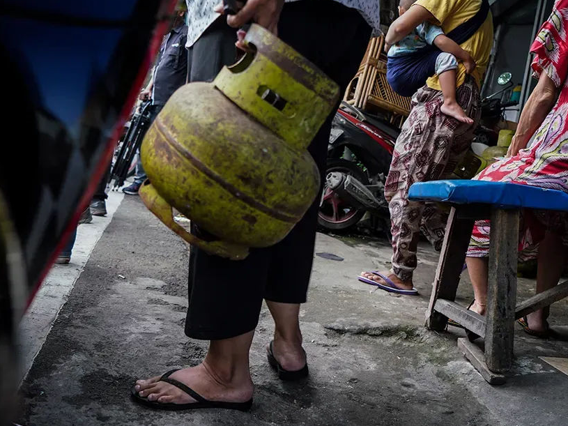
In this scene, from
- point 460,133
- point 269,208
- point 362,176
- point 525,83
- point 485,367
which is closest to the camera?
point 269,208

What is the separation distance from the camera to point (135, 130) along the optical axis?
505 centimetres

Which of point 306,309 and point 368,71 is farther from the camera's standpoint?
point 368,71

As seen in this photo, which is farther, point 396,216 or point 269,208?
point 396,216

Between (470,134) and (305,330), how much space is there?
63.6 inches

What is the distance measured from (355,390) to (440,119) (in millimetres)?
1849

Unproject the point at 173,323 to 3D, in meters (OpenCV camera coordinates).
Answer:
(-0.40, 0.40, 2.09)

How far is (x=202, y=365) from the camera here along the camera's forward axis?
1.53 meters

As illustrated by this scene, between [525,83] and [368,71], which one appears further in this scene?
[525,83]

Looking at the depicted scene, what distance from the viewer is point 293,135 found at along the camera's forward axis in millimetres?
1067

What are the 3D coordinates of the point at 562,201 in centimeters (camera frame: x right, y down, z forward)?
(97, -4, 203)

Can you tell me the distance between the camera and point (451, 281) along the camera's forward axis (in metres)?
2.50

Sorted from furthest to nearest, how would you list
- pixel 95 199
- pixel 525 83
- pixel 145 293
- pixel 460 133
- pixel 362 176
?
pixel 525 83, pixel 362 176, pixel 95 199, pixel 460 133, pixel 145 293

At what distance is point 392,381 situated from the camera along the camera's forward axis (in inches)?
76.0

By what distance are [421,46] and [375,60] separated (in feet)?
6.41

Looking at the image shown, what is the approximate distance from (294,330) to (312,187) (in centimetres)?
86

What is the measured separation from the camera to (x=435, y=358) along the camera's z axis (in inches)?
86.4

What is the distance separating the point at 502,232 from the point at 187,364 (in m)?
1.17

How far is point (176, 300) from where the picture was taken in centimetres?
239

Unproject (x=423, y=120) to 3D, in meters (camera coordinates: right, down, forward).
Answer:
(0.77, -0.51, 3.22)

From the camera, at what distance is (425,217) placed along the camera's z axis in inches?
123

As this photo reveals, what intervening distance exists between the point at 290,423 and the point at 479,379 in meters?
0.79

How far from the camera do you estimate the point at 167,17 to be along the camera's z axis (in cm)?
63
